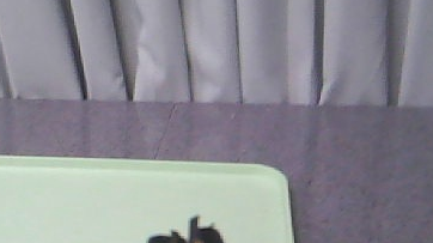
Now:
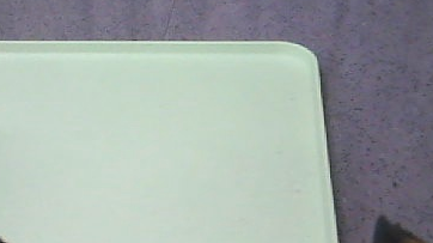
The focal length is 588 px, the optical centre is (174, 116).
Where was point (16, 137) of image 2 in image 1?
[20, 234]
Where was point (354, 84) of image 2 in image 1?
[321, 201]
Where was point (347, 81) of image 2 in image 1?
[315, 199]
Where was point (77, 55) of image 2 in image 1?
[77, 170]
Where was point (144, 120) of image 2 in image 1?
[135, 223]
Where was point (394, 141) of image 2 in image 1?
out of view
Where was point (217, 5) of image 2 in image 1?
[202, 136]
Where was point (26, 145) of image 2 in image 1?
[29, 241]
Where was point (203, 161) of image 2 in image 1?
out of view
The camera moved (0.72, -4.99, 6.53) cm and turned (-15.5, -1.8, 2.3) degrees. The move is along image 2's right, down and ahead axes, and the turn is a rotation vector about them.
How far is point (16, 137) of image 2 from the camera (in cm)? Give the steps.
Match in image 1: (20, 234)
Lens distortion: small
Corrected for the turn = (20, 234) rotated by (15.5, 1.8, -2.3) degrees = (44, 79)
Shift in y = 79 - 137 = -58 px
Pixels from centre = 79 - 116 = -37 px
Depth = (focal length × move down - pixels from centre × move ahead) / shift = (588 × (-4.99) - (-37) × 6.53) / (-58) = (-2934.12 - (-241.61)) / (-58) = -2692.51 / (-58) = 46.4 cm
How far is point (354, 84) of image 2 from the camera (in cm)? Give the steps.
Match in image 1: (321, 201)
Lens distortion: small
Corrected for the turn = (321, 201) rotated by (15.5, 1.8, -2.3) degrees = (341, 35)
Shift in y = 35 - 84 = -49 px
Pixels from centre = 35 - 116 = -81 px
Depth = (focal length × move down - pixels from centre × move ahead) / shift = (588 × (-4.99) - (-81) × 6.53) / (-49) = (-2934.12 - (-528.93)) / (-49) = -2405.19 / (-49) = 49.1 cm
